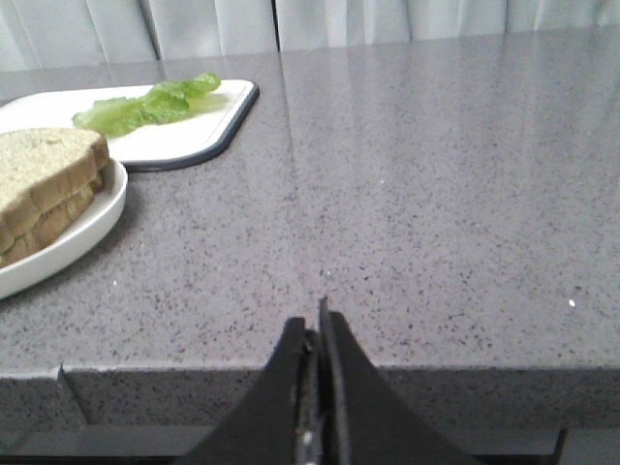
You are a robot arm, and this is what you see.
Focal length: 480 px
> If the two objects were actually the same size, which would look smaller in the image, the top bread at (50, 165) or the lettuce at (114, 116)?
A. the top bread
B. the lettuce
B
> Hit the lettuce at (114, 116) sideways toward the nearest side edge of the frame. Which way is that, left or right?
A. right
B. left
B
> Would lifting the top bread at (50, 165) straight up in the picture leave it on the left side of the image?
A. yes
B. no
A
